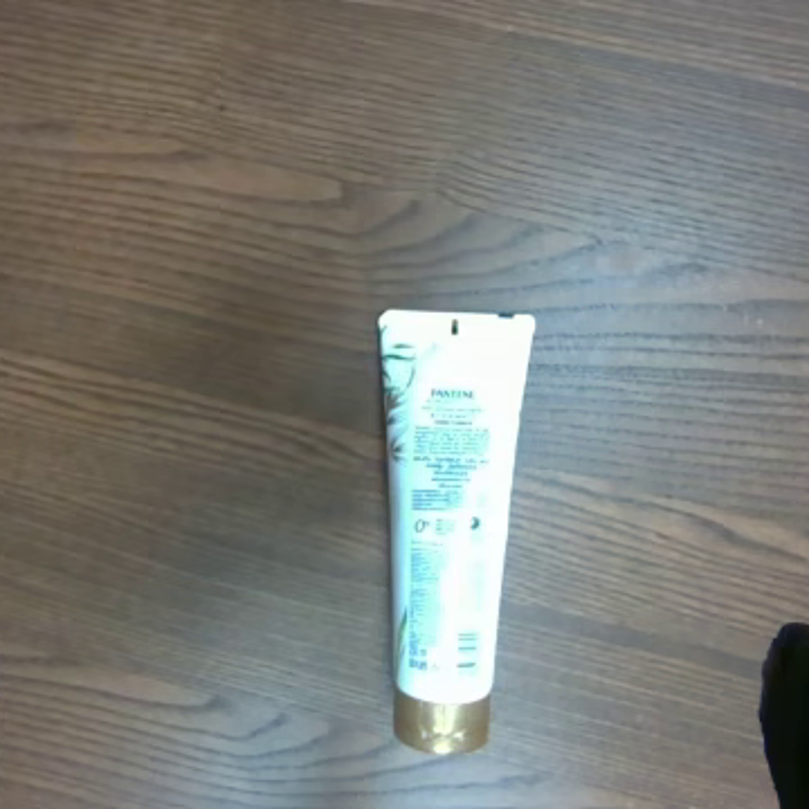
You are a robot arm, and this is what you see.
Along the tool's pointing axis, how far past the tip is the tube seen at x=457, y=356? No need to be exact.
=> approx. 0.27 m
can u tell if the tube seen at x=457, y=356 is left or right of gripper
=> right
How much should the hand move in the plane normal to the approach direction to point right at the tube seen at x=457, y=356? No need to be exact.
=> right 0.04 m, down 0.07 m
